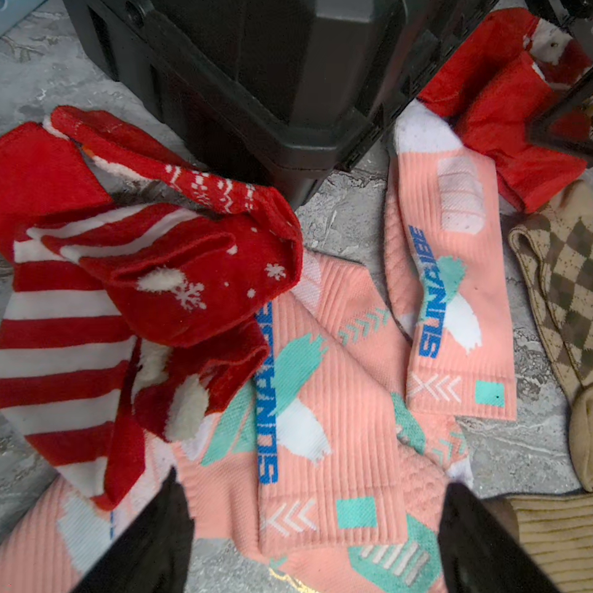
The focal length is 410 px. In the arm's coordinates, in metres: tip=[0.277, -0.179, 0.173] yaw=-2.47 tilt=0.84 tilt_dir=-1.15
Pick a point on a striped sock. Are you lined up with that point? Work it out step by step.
Striped sock: at (62, 339)
Going straight down, the gripper lands at: (247, 463)
Error right in the image ≈ -0.103 m
Error up in the image ≈ 0.060 m
Image right, in the arm's axes = (cos(yaw), sin(yaw)) = (cos(-2.47), sin(-2.47)) = (-0.783, -0.622)
Image up, in the arm's axes = (-sin(yaw), cos(yaw)) = (0.622, -0.783)
Move = error right × image right + error up × image up = -0.103 × (-0.783, -0.622) + 0.060 × (0.622, -0.783) = (0.118, 0.017) m
New position = tip + move = (0.277, -0.179) + (0.118, 0.017) = (0.395, -0.162) m
Length of the move = √(0.118² + 0.017²) = 0.119 m
Lined up (within 0.02 m)? 0.119 ≥ 0.02, so no
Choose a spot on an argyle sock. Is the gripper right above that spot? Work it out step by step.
Argyle sock: at (580, 297)
Going straight down, the gripper lands at: (247, 463)
Error right in the image ≈ 0.254 m
Error up in the image ≈ 0.107 m
Image right, in the arm's axes = (cos(yaw), sin(yaw)) = (cos(-2.47), sin(-2.47)) = (-0.783, -0.622)
Image up, in the arm's axes = (-sin(yaw), cos(yaw)) = (0.622, -0.783)
Move = error right × image right + error up × image up = 0.254 × (-0.783, -0.622) + 0.107 × (0.622, -0.783) = (-0.132, -0.242) m
New position = tip + move = (0.277, -0.179) + (-0.132, -0.242) = (0.145, -0.421) m
Length of the move = √((-0.132)² + (-0.242)²) = 0.276 m
Lined up (within 0.02 m)? 0.276 ≥ 0.02, so no
